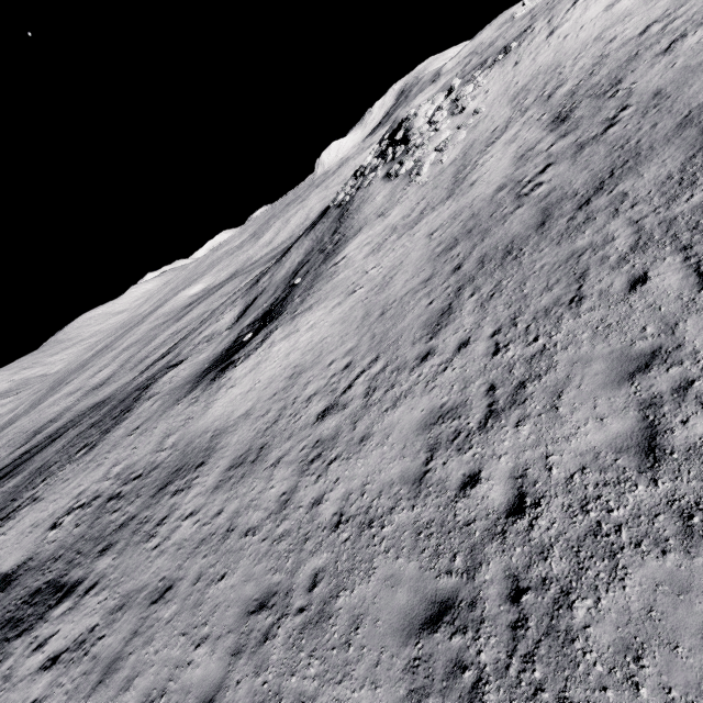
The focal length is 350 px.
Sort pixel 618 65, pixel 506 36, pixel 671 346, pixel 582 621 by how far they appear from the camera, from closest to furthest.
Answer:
pixel 582 621 → pixel 671 346 → pixel 618 65 → pixel 506 36

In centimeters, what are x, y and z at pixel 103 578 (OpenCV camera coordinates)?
(-842, 771, 1195)

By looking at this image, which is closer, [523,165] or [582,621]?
[582,621]

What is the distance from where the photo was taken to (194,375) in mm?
24594

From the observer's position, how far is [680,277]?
24.1 ft

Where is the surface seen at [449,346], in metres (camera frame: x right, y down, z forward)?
(2.89, -0.15, 10.34)

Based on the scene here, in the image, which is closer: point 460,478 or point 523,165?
point 460,478

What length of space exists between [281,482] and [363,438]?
9.58 feet

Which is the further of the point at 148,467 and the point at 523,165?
the point at 148,467

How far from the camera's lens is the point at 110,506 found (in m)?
15.8

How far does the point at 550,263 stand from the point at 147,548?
1570 centimetres

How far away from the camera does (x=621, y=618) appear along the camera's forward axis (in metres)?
4.50

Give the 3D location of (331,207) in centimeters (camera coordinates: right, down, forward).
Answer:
(-206, -1467, 3569)

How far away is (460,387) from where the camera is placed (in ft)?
29.6

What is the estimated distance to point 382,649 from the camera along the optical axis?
5789 mm

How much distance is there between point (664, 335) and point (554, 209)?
21.5 feet

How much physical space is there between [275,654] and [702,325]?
33.2 ft

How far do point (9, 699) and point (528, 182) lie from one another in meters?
23.5

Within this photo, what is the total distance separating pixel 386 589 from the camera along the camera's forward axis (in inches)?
256

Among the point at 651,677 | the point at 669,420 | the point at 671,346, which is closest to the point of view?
the point at 651,677

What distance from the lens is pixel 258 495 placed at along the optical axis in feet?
35.1

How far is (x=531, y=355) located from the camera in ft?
27.4

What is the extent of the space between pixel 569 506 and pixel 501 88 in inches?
957
